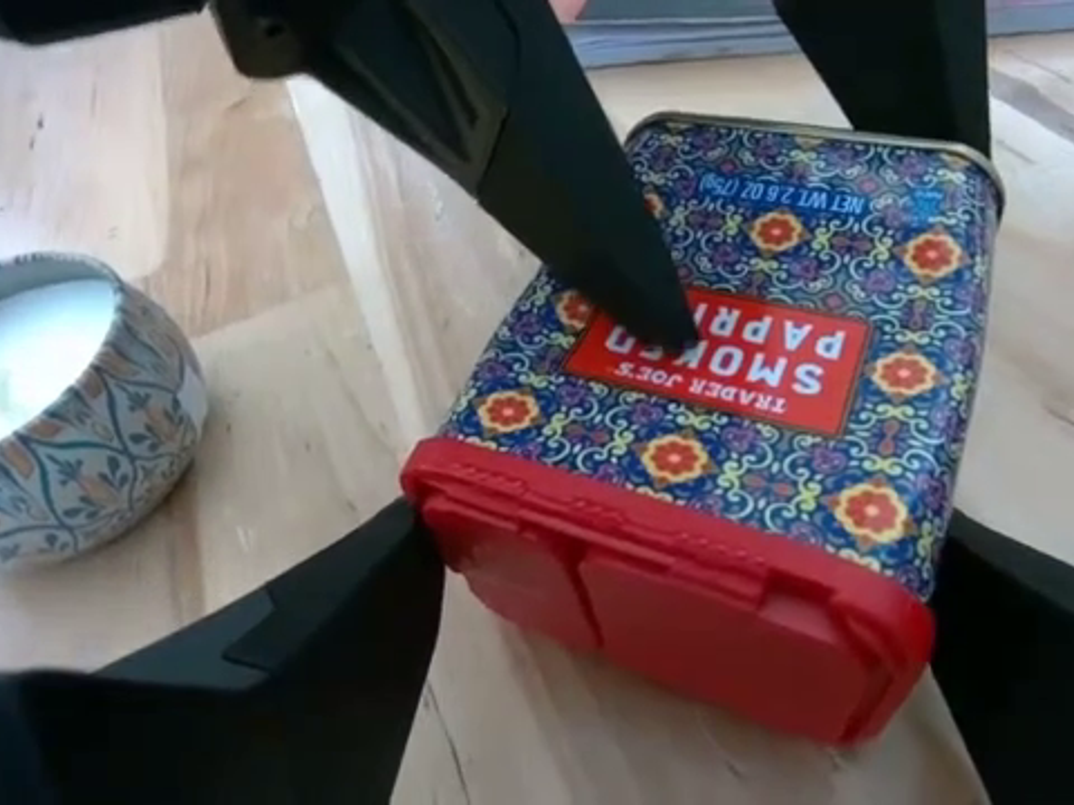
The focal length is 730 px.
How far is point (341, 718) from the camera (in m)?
0.070
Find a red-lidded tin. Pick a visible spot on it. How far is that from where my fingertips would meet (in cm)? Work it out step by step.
Where the fingertips would meet: at (683, 530), depth ≈ 10.9 cm
Red-lidded tin: at (685, 504), depth ≈ 8.5 cm
Ahead = object depth − fingertip depth = 8.5 − 10.9 = -2.4 cm
Right of the fingertips ≈ -0.2 cm
Down from the fingertips ≈ -0.7 cm
Distance = √(ahead² + right² + down²) = √((-2.4)² + (-0.2)² + (-0.7)²) = 2.5 cm
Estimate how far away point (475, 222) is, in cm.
19.6
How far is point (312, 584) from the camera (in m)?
0.074
